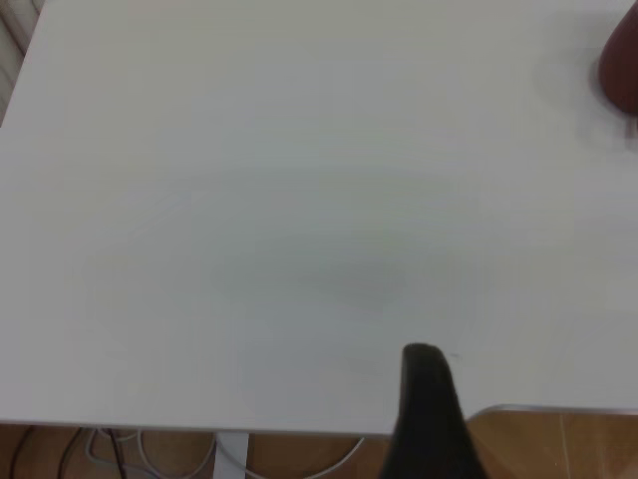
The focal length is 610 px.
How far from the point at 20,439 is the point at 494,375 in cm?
91.2

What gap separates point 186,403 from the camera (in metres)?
0.446

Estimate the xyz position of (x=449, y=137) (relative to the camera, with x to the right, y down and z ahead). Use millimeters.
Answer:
(111, -99, 552)

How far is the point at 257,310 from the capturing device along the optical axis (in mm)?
478

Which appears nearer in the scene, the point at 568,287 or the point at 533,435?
the point at 568,287

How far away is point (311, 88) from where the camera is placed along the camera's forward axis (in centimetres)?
57.7

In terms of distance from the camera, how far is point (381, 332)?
18.47 inches

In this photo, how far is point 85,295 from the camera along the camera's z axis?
1.590 ft

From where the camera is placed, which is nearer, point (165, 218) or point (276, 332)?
point (276, 332)

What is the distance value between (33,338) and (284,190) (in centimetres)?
22.9

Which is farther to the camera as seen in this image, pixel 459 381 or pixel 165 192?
pixel 165 192

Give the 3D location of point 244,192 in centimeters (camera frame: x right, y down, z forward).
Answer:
(-7.0, -4.7, 52.7)

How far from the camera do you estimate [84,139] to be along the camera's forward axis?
551 mm

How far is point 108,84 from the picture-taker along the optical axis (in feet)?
1.901

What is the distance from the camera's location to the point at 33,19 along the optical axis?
2.138 ft

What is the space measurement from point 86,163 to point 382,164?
0.260 metres

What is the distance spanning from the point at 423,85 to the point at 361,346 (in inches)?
10.37
